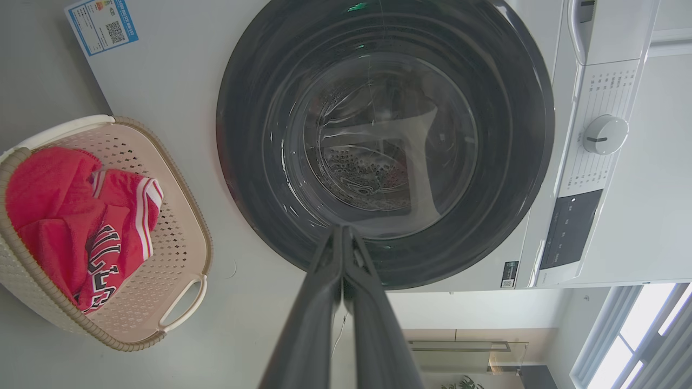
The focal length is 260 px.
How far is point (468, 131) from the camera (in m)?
0.356
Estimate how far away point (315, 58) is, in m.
0.342
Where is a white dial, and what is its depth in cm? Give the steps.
Pixel: (609, 128)
Opposite edges: (600, 154), (611, 115)
Span in pixels = sqrt((611 - 600)**2 + (154 - 115)**2) = 41 px
Real span ~ 5.2 cm
Distance = focal length * real span / span in pixels = 260 * 5.2 / 41 = 33.0 cm
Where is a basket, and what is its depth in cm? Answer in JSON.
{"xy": [126, 324], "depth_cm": 37.1}
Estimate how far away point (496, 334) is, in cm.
184.7
